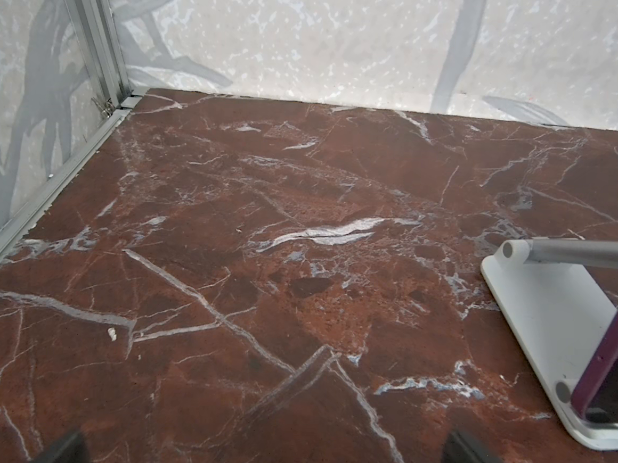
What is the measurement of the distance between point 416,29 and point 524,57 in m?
0.113

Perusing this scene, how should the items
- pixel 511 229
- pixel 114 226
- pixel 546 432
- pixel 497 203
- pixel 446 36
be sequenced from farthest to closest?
pixel 446 36
pixel 497 203
pixel 511 229
pixel 114 226
pixel 546 432

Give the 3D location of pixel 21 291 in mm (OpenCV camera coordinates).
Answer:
(-182, 36, 204)

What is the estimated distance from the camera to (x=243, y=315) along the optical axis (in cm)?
21.1

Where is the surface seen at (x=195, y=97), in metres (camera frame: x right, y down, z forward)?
(-0.129, -0.140, 0.394)

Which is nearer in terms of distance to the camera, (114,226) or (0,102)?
(114,226)

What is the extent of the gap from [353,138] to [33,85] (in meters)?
0.316

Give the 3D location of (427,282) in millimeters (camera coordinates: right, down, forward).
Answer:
(75, 32, 242)

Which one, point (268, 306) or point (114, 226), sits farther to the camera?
point (114, 226)

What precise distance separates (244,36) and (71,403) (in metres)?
0.372

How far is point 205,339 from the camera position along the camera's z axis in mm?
197

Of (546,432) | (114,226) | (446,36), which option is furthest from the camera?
(446,36)

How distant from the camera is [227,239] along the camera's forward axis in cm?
25.2

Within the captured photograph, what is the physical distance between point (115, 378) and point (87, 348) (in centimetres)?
2.6

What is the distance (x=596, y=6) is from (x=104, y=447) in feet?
1.665

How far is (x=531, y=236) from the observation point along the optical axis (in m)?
0.282

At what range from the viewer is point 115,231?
246 mm

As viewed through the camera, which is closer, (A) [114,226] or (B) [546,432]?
(B) [546,432]

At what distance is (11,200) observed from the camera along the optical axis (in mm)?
312

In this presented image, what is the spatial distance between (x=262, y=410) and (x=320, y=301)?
7.1cm

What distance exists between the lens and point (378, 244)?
26.3 cm

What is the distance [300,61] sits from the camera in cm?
41.6

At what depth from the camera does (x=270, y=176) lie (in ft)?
1.005
